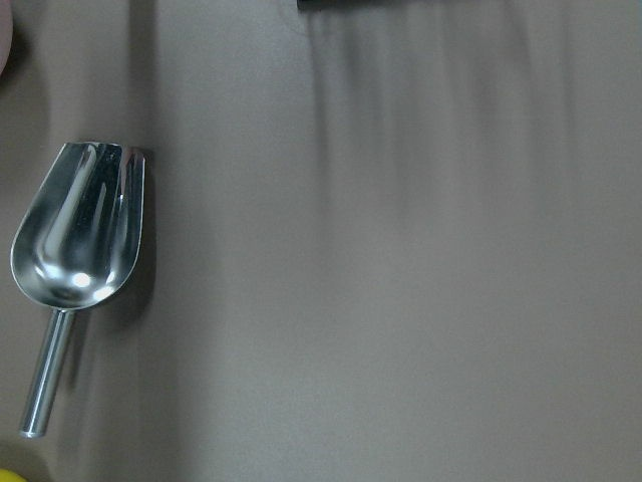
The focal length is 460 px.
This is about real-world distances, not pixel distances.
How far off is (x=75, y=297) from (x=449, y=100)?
1.177 ft

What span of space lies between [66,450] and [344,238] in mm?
299

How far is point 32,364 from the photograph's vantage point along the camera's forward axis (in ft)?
1.300

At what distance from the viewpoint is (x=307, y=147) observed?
41.7cm

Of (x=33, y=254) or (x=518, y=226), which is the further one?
(x=518, y=226)

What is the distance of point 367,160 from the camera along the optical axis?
0.418m

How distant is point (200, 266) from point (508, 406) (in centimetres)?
29.8

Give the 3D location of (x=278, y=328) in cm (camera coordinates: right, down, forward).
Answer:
(-3.8, 7.8, 40.6)

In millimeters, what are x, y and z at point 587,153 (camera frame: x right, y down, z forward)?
(244, -79, 426)

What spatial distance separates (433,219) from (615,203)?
16.9cm

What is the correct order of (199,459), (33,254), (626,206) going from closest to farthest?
(33,254), (199,459), (626,206)

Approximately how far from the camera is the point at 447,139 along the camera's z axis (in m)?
0.422

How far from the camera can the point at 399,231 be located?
1.362ft

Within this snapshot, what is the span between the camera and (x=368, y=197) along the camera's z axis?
41.6cm

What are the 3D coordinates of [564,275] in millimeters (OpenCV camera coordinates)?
(219, 33, 419)

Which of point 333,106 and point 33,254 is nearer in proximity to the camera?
point 33,254

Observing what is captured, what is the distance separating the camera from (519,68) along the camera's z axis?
0.428m

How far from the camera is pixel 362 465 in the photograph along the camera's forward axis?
1.320 ft

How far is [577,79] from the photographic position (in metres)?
0.430

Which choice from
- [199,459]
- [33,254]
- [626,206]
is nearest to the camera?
[33,254]

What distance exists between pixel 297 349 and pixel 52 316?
19.7cm

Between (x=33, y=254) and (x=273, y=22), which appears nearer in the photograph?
(x=33, y=254)

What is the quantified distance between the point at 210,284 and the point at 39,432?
165 mm
